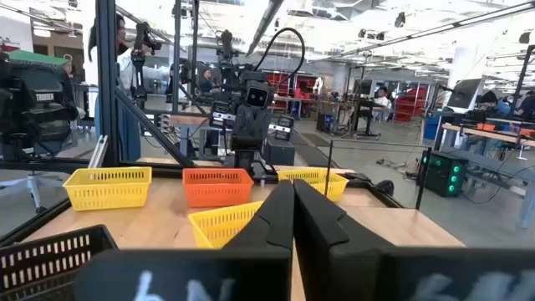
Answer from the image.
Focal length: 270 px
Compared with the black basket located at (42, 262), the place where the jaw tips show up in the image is higher.
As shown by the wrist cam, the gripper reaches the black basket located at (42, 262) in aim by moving down.
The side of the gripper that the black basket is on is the left.
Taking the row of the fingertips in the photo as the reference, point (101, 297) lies below it.
